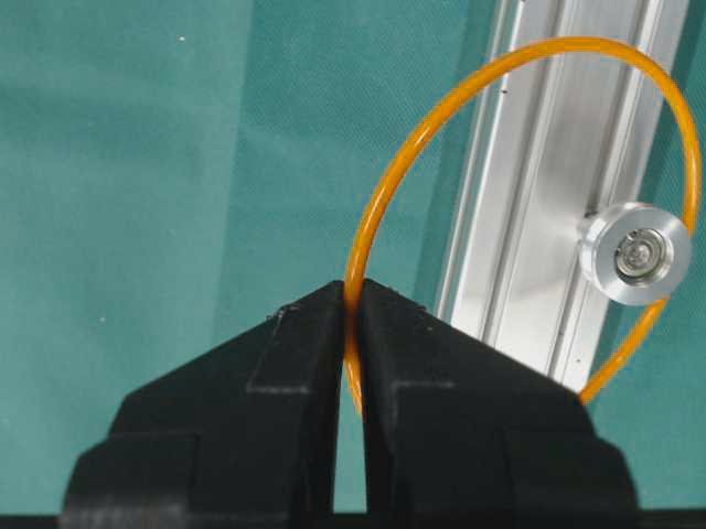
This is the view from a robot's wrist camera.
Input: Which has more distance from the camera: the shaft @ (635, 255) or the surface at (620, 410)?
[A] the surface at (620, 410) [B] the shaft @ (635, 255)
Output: A
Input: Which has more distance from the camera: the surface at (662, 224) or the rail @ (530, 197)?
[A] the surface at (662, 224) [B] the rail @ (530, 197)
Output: B
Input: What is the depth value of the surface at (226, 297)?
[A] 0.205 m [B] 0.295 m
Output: B
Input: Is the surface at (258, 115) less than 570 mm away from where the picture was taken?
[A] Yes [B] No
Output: A
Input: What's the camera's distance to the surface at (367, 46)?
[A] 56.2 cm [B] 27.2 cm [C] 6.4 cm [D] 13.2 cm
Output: B
